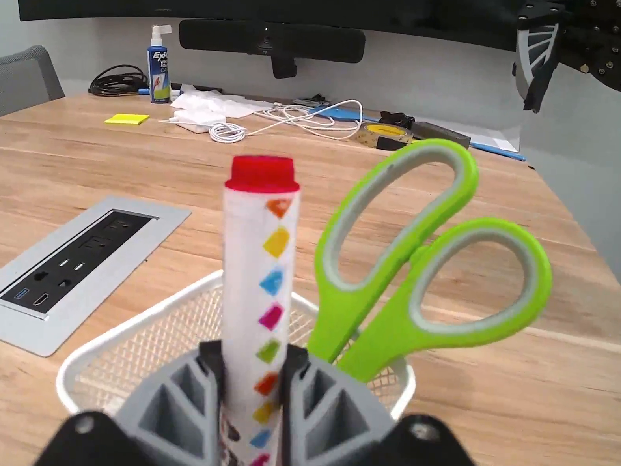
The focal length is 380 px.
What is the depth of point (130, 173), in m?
0.56
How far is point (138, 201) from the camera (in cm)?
47.8
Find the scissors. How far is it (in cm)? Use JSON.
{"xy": [464, 335], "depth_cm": 12.0}
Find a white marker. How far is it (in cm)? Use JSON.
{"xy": [258, 296], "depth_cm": 9.2}
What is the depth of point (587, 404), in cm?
24.4
